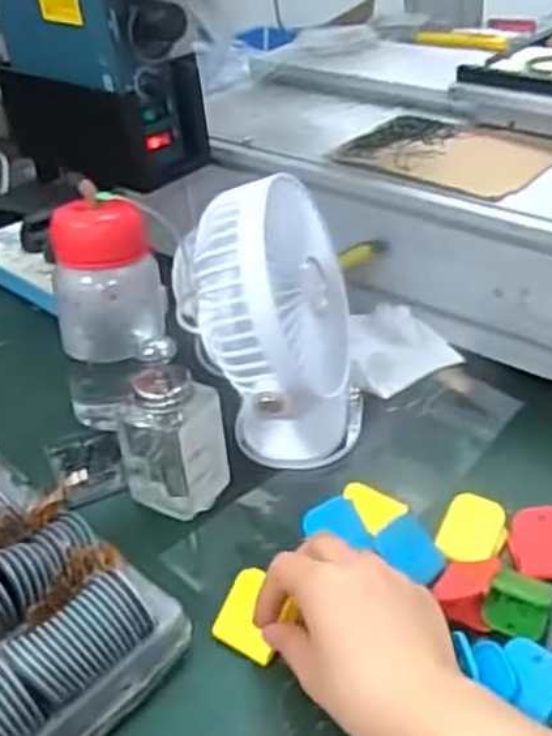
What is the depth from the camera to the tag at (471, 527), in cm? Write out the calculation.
Edges: (435, 536), (507, 536)
Real size across the view ≈ 4.5 cm
Size in pixels = 507 − 435 = 72 px
Focal length ≈ 810 px
Depth = focal length × real size / size in pixels = 810 × 4.5 / 72 = 50.6 cm
